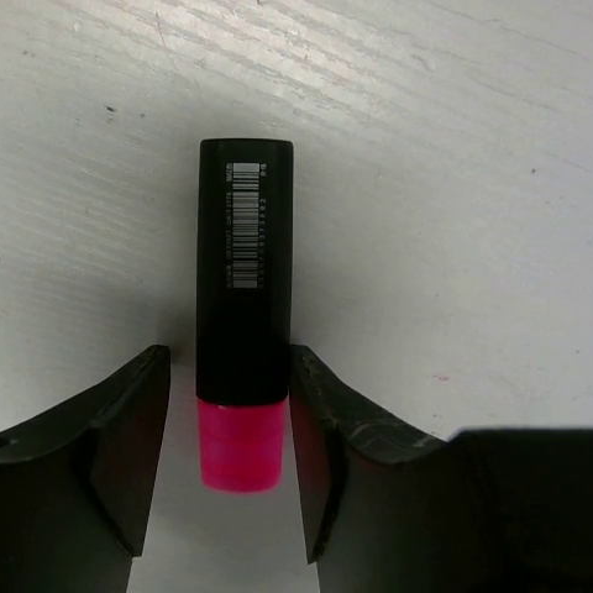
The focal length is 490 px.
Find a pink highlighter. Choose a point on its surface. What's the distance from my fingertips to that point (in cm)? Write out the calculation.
Where the fingertips would meet: pixel (226, 355), depth: about 14.9 cm
Pink highlighter: pixel (246, 176), depth: about 11.8 cm
Forward = object depth - fingertip depth = 11.8 - 14.9 = -3.1 cm
Right of the fingertips: about 0.6 cm
Down from the fingertips: about -4.7 cm
Straight-line distance = sqrt(forward^2 + right^2 + down^2) = sqrt((-3.1)^2 + 0.6^2 + (-4.7)^2) = 5.7 cm
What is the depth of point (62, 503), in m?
0.073
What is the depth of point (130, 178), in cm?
13.1
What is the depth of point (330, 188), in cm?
13.4
